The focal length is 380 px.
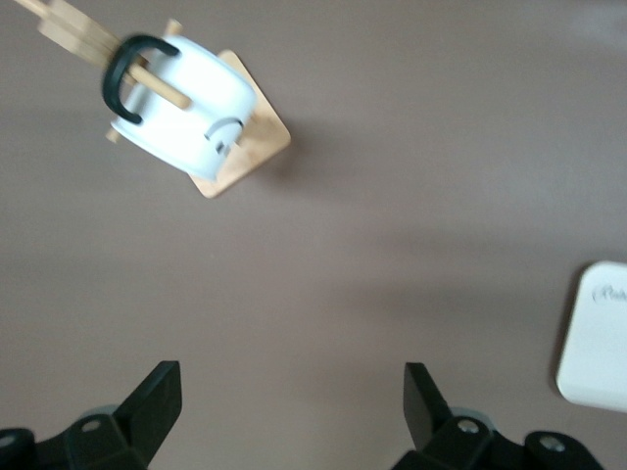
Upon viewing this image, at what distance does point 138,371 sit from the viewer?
24.43 inches

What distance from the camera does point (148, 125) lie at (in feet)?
0.943

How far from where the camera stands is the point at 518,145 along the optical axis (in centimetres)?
55.8

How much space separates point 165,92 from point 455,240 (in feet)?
1.520

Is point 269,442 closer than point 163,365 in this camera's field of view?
No

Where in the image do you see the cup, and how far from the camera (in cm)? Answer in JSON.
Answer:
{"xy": [186, 122], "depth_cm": 29.0}

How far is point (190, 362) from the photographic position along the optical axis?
615 mm

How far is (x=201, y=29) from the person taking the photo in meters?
0.559

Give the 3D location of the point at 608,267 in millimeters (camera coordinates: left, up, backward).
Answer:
(-439, -43, -566)

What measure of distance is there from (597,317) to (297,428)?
19.71 inches

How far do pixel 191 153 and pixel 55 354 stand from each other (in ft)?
1.747

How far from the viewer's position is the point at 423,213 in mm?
575

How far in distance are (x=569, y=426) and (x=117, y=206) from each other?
0.797 meters

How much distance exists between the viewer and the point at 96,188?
59.2 cm

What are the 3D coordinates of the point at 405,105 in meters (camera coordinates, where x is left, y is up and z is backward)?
(-0.131, 0.198, -0.559)

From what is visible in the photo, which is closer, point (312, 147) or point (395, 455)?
point (312, 147)

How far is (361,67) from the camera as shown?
1.825 feet
